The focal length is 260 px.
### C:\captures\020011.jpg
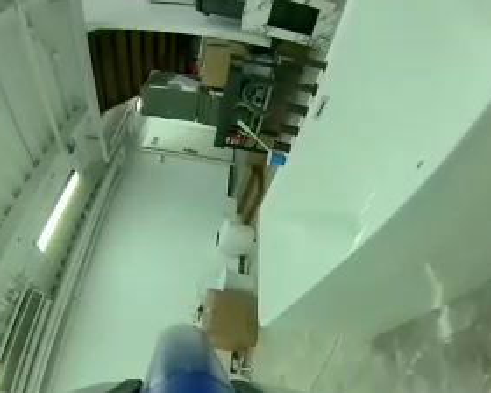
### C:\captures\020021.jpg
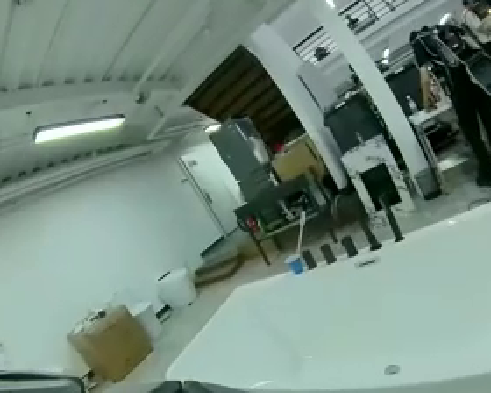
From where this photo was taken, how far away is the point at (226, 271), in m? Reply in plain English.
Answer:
The distance from the camera to the point at (226, 271) is 3.81m.
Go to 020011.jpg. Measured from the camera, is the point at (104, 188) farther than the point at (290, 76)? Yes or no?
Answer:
Yes
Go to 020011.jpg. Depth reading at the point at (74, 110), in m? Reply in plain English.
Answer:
The z-distance from the camera to the point at (74, 110) is 3.19m.
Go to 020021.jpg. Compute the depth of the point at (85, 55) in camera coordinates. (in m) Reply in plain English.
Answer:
The point at (85, 55) lies at roughly 2.07m from the camera.
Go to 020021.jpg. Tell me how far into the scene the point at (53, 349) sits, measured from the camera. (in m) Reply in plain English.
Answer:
Along the camera's viewing axis, the point at (53, 349) is 2.22m out.
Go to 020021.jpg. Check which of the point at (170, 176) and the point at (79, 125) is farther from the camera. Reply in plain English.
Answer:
Of the point at (170, 176) and the point at (79, 125), the camera is farther from the point at (170, 176).
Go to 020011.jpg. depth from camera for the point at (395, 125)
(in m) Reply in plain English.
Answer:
Looking through the camera, the point at (395, 125) is about 0.58m away.
